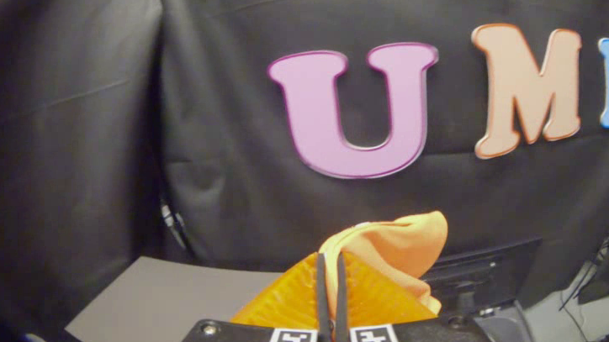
Question: What depth would a depth sensor at the camera report for the point at x=133, y=136, in millimetres? No need to be exact. Reply in plain English.
Answer: The depth is 545 mm.

Question: depth of the point at x=371, y=25
Use millimetres. No need to be exact. Reply in plain English.
Answer: The point at x=371, y=25 sits about 431 mm away.

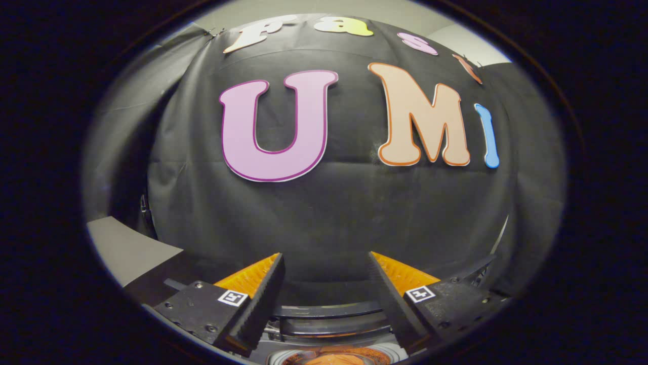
Question: What depth would a depth sensor at the camera report for the point at x=369, y=103, in millimetres? No need to be exact. Reply in plain English.
Answer: The depth is 312 mm.

Question: depth of the point at x=464, y=148
Use millimetres. No need to be exact. Reply in plain English.
Answer: The point at x=464, y=148 sits about 341 mm away.

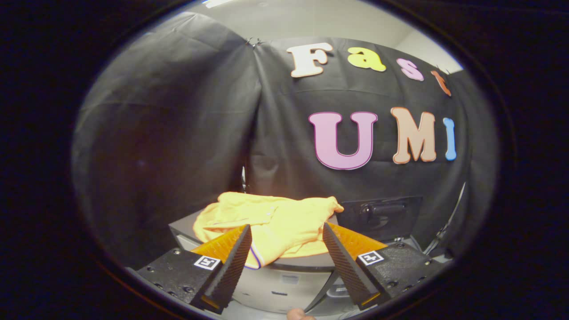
Question: What depth would a depth sensor at the camera report for the point at x=290, y=67, in millimetres? No need to be exact. Reply in plain English.
Answer: The depth is 664 mm.

Question: depth of the point at x=283, y=250
Use millimetres. No need to be exact. Reply in plain English.
Answer: The point at x=283, y=250 sits about 222 mm away.

